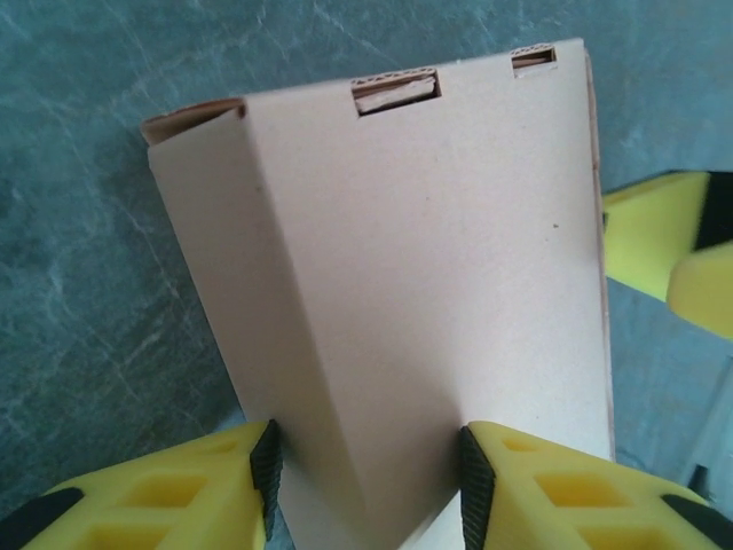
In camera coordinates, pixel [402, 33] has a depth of 126mm.
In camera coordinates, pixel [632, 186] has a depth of 199mm.
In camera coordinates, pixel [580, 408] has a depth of 131mm.
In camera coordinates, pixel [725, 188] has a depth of 182mm.
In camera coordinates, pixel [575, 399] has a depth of 129mm.
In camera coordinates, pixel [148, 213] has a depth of 86mm.
